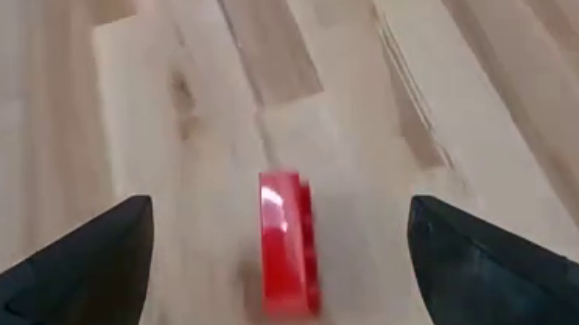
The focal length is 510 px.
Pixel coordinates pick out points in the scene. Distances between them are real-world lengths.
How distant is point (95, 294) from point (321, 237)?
7.66 inches

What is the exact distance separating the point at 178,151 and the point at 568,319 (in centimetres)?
24.2

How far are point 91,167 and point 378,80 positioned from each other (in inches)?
6.89

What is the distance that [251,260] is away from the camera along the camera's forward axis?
25.8 centimetres

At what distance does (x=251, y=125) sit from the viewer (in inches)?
11.39

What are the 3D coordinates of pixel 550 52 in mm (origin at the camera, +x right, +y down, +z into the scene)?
(145, -62, 294)

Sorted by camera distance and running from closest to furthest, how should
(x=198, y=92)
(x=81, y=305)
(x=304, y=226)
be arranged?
(x=81, y=305) < (x=304, y=226) < (x=198, y=92)

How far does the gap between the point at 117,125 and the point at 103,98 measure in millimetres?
23

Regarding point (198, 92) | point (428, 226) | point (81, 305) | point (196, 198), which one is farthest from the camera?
point (198, 92)

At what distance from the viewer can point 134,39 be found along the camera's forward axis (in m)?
0.322

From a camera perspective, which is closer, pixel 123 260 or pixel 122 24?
pixel 123 260

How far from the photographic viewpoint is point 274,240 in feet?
0.762

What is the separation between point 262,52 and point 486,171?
14.4 centimetres

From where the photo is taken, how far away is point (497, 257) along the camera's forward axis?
81 millimetres

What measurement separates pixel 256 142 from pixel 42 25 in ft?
0.597

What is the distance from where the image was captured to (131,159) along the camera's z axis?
0.286m

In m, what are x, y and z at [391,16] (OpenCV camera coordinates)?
(0.062, -0.090, 0.313)

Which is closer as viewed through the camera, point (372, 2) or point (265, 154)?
point (265, 154)

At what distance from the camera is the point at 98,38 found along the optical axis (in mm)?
325

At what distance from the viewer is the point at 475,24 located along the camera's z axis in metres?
0.305

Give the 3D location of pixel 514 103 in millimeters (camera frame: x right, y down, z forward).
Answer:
(120, -32, 283)

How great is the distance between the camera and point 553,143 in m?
0.272

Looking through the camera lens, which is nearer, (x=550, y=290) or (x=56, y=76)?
(x=550, y=290)
